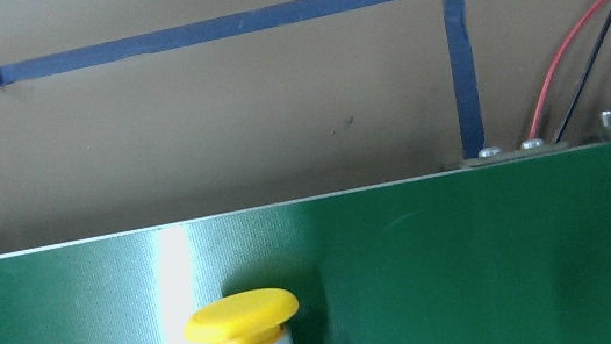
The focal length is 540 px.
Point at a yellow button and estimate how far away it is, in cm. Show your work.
Location: (242, 322)
Opposite edges: (191, 340), (298, 304)
Apparent span = √((298 - 191)² + (340 - 304)²) = 113 px
Actual span ≈ 3.8 cm
Distance from the camera = focal length × actual span / apparent span = 540 × 3.8 / 113 = 18.2 cm
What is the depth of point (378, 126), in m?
0.256
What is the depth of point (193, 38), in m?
0.267
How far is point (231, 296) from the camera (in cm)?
19.7
